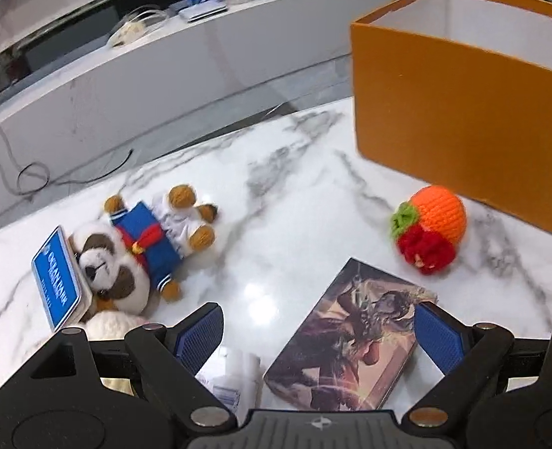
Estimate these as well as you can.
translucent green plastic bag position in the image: not in frame
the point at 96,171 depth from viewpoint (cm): 113.5
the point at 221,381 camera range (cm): 17.0
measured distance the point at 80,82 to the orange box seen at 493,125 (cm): 117.8
